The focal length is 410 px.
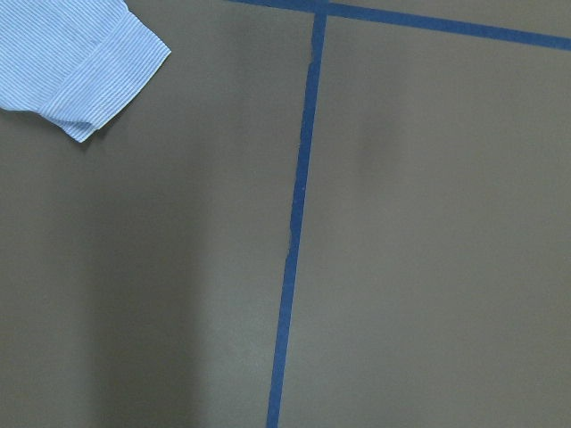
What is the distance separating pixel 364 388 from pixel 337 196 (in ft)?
0.550

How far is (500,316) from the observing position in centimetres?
36.0

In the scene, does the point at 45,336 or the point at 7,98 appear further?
the point at 45,336

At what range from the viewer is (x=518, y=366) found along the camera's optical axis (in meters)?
0.365

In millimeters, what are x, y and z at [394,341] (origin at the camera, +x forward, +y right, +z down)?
(355, 93, 111)

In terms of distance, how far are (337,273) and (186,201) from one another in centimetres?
13.9

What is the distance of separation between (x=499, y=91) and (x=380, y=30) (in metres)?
0.112

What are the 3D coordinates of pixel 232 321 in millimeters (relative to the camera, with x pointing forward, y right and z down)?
(344, -45, 91)

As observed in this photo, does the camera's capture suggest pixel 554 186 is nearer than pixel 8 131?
No

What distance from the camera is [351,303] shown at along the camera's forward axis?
1.149ft

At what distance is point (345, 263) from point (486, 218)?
12.7 centimetres

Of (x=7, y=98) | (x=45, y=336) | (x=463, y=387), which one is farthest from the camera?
(x=463, y=387)

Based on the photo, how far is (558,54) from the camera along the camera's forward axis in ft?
1.138

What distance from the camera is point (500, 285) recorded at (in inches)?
14.09

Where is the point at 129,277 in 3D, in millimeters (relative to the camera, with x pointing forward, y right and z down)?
(336, -128, 53)

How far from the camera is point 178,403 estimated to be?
346 millimetres

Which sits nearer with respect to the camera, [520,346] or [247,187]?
[247,187]

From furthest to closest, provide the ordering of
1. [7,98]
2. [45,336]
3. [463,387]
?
[463,387] → [45,336] → [7,98]

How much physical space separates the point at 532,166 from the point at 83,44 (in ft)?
1.247

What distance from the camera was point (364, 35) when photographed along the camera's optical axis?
33.5 centimetres

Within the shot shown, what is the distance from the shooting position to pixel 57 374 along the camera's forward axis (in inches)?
13.29

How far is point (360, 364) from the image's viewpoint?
35.5cm

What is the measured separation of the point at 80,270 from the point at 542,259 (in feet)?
1.281
